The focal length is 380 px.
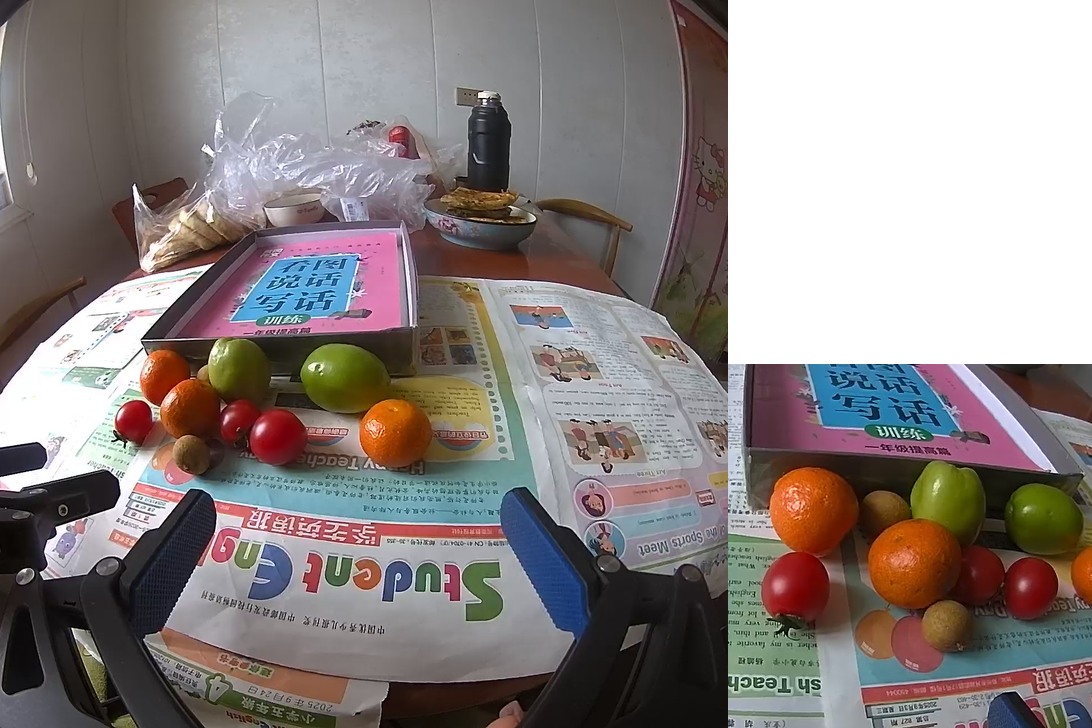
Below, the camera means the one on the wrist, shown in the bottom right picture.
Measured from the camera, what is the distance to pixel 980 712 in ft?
0.51

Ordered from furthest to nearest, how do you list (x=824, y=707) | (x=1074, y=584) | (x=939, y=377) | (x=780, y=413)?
(x=939, y=377)
(x=780, y=413)
(x=1074, y=584)
(x=824, y=707)

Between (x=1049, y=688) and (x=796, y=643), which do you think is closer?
(x=796, y=643)

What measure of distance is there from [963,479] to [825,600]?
8.9cm

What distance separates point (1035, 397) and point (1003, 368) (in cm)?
7.8

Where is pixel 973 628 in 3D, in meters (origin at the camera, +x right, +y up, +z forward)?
(0.033, -0.040, 0.187)

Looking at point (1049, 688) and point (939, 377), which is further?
point (939, 377)

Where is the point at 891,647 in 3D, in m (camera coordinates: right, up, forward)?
(-0.008, -0.045, 0.166)

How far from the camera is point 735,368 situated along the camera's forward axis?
0.31 metres

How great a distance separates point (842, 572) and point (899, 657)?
0.05 metres

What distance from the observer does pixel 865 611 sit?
0.17 m

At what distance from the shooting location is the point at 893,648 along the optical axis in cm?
16.6

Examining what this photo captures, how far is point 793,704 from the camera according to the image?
0.446ft

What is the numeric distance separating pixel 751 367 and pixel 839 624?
0.21 metres

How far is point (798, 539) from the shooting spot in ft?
0.54

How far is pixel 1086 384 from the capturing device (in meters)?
1.54

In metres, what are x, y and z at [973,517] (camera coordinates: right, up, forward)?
(0.032, 0.014, 0.188)

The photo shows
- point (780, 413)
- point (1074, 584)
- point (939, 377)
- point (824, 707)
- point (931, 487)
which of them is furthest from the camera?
point (939, 377)

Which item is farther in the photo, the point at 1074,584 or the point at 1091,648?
the point at 1074,584

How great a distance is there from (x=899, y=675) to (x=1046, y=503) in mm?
131

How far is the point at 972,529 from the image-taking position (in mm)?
191

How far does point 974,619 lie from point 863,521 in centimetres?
7.7

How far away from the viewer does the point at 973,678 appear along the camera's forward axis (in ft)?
0.55
